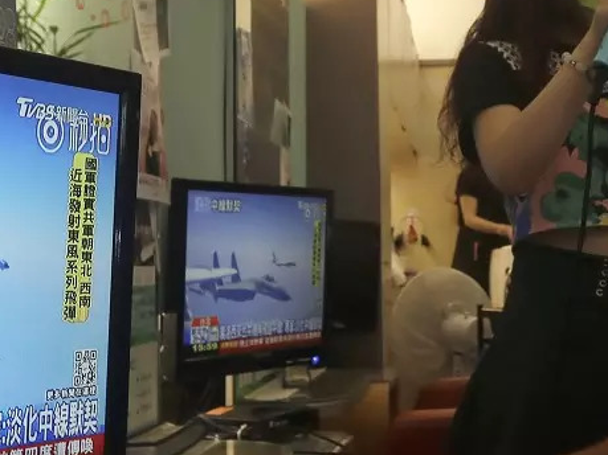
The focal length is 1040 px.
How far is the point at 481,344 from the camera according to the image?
2.86m

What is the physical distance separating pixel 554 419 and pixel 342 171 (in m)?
1.98

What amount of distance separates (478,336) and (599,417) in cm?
144

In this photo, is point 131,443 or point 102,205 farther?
point 131,443

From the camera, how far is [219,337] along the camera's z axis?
1.99m

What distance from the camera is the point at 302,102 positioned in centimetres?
335

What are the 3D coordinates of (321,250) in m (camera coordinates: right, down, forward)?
(0.04, 0.05, 2.38)

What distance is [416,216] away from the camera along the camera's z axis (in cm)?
710

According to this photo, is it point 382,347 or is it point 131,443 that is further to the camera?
point 382,347

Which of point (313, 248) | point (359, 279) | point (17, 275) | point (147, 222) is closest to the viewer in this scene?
point (17, 275)

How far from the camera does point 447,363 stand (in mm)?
2965

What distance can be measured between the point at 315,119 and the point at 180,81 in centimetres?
129

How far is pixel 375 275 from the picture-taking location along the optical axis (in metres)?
3.00

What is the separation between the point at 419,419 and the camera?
211cm

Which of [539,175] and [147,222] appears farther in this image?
[147,222]

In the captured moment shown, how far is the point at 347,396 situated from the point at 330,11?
158 cm

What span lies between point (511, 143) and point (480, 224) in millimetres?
3578

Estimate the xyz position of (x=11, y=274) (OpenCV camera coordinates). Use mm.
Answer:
(-250, 40, 894)

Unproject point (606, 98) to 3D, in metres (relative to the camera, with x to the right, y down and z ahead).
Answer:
(0.44, -0.19, 1.50)

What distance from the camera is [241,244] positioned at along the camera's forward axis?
2.06 meters

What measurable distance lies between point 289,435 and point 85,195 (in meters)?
1.05

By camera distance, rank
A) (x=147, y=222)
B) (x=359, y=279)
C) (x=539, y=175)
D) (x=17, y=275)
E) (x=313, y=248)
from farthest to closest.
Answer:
(x=359, y=279) → (x=313, y=248) → (x=147, y=222) → (x=539, y=175) → (x=17, y=275)

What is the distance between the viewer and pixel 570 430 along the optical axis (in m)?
1.47
